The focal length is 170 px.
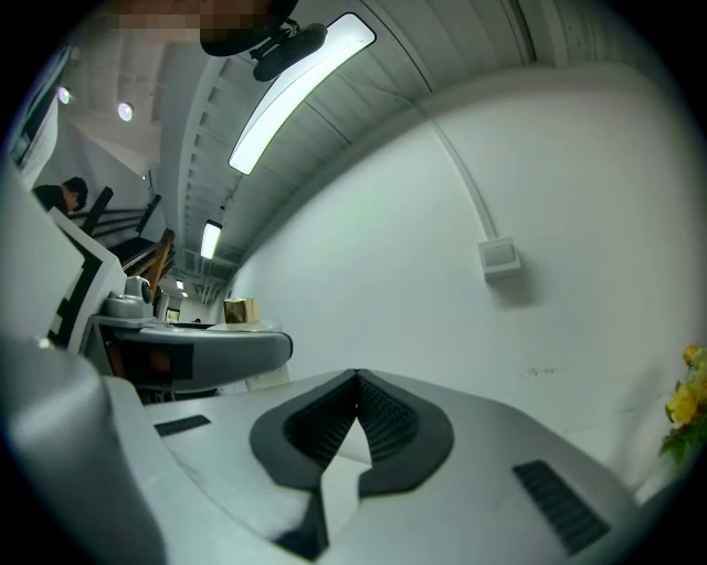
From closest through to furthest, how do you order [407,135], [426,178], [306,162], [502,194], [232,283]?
[502,194] < [426,178] < [407,135] < [306,162] < [232,283]

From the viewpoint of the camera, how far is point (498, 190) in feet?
1.186

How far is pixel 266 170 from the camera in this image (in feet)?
4.254

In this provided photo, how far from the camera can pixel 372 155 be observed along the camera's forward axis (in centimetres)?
83.9

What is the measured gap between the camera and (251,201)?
1639 millimetres

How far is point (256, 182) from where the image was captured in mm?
1414

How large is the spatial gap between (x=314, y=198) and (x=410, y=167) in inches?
31.87

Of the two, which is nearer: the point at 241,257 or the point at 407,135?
the point at 407,135

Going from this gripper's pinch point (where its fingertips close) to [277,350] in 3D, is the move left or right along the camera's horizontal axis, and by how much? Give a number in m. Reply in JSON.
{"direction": "left", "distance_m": 0.042}

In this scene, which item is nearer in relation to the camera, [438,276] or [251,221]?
[438,276]

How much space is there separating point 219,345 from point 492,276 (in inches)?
18.33

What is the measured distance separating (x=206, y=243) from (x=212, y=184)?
0.882m

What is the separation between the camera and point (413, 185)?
57.9 centimetres

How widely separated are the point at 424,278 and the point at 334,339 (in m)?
0.403

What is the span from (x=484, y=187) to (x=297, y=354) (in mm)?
1009

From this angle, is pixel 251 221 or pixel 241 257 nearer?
pixel 251 221

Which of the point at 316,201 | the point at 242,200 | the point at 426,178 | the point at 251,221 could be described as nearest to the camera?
the point at 426,178

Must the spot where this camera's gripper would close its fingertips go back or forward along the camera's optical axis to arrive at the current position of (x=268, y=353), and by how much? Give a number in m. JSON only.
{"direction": "back", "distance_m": 0.017}

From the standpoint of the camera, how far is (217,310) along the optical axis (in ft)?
11.364

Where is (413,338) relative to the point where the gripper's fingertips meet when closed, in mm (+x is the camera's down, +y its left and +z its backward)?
(96, -164, -326)

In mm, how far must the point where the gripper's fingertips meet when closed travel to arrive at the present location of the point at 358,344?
466

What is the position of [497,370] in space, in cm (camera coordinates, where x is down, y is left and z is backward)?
(19.0, -31.0, -27.6)

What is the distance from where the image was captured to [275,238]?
152.2cm

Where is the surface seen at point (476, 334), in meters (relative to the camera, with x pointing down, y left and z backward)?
(0.119, -0.280, -0.331)

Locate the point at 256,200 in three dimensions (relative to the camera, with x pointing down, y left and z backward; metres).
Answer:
(-0.965, 1.146, -1.638)

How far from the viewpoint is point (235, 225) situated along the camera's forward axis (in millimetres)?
2020

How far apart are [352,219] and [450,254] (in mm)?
498
